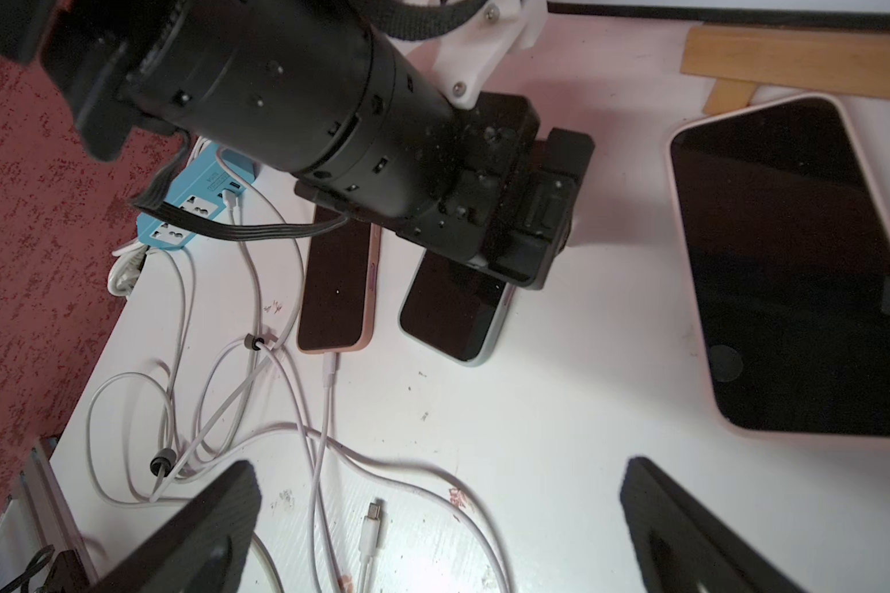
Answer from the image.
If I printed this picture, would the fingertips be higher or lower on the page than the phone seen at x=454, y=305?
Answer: lower
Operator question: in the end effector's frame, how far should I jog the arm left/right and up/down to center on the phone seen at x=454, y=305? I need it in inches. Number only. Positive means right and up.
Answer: [0.5, -2.1]
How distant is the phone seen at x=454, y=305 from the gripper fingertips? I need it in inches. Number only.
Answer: 6.6
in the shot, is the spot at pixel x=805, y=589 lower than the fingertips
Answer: yes
